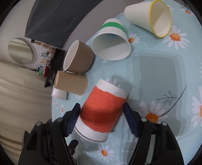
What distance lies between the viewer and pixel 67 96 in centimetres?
32.7

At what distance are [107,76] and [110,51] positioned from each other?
5.9 cm

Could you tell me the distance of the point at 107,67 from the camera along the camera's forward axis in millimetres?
181

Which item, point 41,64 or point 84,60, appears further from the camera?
point 41,64

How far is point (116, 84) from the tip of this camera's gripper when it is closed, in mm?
53

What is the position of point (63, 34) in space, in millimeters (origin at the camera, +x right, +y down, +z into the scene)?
(-425, -560, 679)

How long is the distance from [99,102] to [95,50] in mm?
104

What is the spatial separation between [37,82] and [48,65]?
1.476ft

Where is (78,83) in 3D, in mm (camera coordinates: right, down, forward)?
(-62, -2, 211)

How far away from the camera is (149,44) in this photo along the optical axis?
0.11m

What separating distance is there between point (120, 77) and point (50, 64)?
1020 mm

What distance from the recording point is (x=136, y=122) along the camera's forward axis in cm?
7.1

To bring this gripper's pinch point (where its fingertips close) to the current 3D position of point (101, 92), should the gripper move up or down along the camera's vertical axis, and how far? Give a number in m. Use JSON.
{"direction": "up", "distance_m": 0.026}

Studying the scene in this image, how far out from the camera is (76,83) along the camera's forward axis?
207 mm

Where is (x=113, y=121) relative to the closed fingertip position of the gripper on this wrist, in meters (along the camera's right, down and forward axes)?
(0.018, 0.020, -0.021)

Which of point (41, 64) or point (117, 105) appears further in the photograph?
point (41, 64)

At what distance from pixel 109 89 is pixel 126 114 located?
43 millimetres

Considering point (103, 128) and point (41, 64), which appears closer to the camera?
point (103, 128)

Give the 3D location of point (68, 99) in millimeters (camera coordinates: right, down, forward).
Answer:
(-141, 63, 310)

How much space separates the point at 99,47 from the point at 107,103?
120 mm

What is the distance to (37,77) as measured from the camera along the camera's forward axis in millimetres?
1050

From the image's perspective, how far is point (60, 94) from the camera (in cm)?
28.1

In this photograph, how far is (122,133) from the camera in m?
0.12

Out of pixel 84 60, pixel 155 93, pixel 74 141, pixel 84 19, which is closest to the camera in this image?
pixel 155 93

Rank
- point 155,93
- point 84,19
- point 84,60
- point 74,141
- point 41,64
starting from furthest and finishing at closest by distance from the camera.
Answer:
point 41,64
point 84,19
point 84,60
point 74,141
point 155,93

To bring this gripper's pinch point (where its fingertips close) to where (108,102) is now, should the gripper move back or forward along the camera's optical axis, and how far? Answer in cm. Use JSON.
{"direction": "back", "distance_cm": 2.8}

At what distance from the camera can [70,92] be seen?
0.724ft
